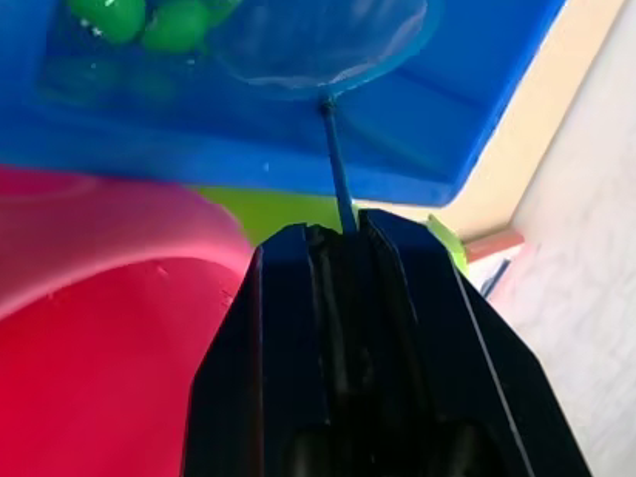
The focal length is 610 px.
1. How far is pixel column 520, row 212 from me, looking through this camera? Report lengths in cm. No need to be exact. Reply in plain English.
The estimated depth of pixel column 520, row 212 from the camera is 66 cm.
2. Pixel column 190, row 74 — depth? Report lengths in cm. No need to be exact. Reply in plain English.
The range from the camera to pixel column 190, row 74 is 16 cm.
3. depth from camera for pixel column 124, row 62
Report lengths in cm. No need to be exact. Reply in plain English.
In this image, the depth of pixel column 124, row 62 is roughly 15 cm.
